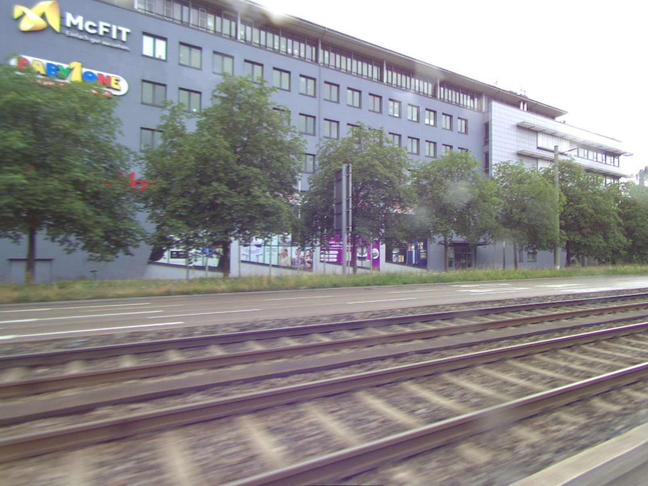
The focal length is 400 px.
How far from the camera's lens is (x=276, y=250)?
119 feet

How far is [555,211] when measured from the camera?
35.9 meters

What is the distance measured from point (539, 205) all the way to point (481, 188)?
668cm

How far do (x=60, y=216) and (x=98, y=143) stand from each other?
11.0 ft

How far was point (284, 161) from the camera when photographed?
69.8 ft

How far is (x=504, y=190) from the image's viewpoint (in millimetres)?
33417

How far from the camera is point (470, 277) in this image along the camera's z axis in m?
25.5

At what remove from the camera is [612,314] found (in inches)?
336

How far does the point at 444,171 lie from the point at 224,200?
60.3ft

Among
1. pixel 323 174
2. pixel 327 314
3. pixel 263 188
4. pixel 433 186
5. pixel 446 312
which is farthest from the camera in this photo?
pixel 433 186

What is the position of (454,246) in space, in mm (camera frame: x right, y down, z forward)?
(17634, 469, 53042)

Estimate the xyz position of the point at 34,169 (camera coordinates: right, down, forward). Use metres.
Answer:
(-11.50, -2.82, 16.54)

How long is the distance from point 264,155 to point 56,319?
14.1 meters

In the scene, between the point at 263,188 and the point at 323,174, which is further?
the point at 323,174

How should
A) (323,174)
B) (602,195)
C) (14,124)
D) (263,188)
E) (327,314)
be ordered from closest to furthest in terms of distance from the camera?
1. (327,314)
2. (14,124)
3. (263,188)
4. (323,174)
5. (602,195)

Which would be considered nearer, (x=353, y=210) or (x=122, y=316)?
(x=122, y=316)

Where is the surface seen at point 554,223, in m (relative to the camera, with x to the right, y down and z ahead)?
(18.44, -1.49, 30.92)

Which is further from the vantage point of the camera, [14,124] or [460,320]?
[14,124]

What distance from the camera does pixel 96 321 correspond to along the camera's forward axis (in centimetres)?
938

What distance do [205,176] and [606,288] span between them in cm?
1788

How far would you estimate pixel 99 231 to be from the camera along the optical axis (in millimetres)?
17622

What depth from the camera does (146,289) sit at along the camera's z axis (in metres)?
16.9

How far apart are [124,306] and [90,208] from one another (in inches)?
319
